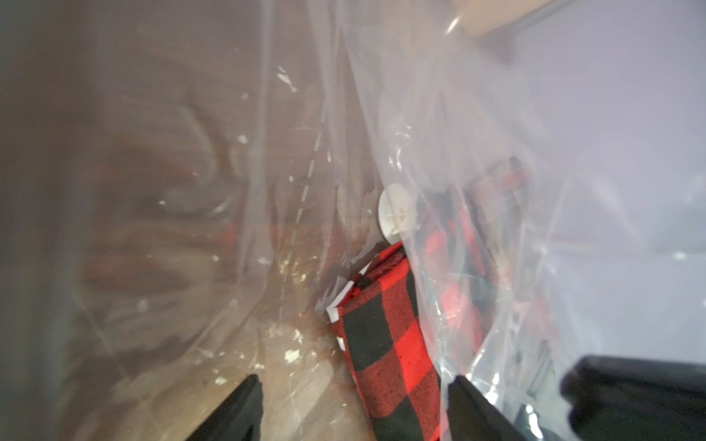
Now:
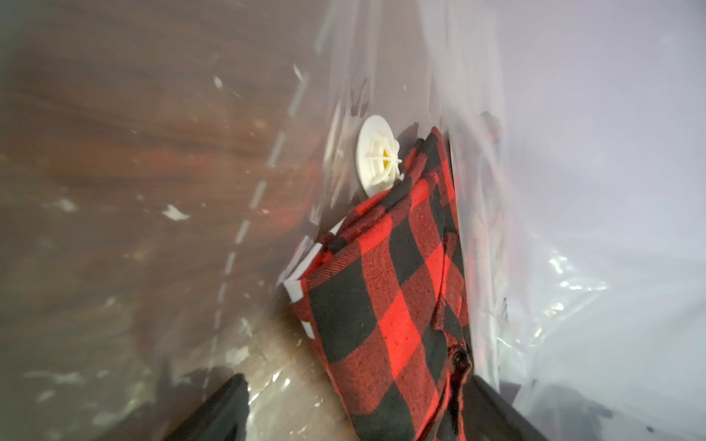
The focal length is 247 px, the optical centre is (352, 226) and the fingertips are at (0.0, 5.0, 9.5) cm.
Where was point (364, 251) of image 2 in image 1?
[384, 288]
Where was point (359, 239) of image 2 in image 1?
[380, 279]
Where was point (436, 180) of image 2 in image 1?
[452, 228]
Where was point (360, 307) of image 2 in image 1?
[380, 331]
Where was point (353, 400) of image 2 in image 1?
[372, 404]
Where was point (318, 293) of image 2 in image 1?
[349, 318]
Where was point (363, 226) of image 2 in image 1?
[384, 269]
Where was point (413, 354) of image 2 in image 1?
[426, 376]
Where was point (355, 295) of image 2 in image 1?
[376, 321]
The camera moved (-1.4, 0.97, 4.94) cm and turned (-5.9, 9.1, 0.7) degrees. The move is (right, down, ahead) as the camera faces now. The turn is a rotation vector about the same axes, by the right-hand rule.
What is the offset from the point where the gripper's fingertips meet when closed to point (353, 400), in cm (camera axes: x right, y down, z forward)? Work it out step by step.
In image 1: (372, 404)
Lens distortion: small, but non-square pixels can throw off triangulation
Depth ≈ 13.0 cm
Right of the camera ≈ 0.1 cm
Down from the camera ≈ 8.6 cm
From the fingertips = (right, down, depth) - fingertips = (0.1, 8.6, 13.0) - (0.0, 5.0, 9.5) = (0.1, 3.6, 3.5) cm
Would the fingertips close on that exact spot? no
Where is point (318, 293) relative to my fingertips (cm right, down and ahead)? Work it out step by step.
In image 1: (349, 318)
Lens distortion: small, but non-square pixels can throw off triangulation
Depth ≈ 11.5 cm
Right of the camera ≈ -1.5 cm
Down from the camera ≈ 2.9 cm
From the fingertips = (right, down, depth) - fingertips = (-1.5, 2.9, 11.5) - (0.0, 5.0, 9.5) = (-1.5, -2.1, 2.0) cm
Would the fingertips close on that exact spot? no
